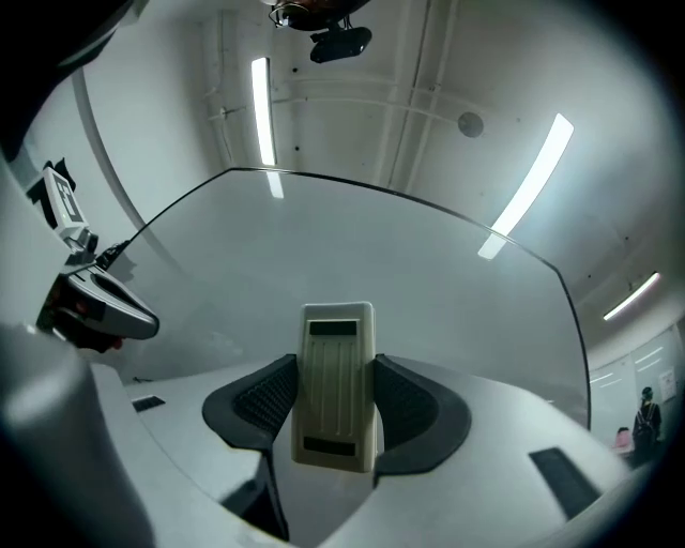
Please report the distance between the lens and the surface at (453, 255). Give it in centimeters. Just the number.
26.7
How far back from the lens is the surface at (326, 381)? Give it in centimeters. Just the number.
8.9
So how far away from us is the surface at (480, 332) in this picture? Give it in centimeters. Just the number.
17.5
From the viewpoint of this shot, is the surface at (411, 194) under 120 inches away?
Yep
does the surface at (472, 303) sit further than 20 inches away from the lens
Nope
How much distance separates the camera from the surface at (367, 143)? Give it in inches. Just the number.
66.9
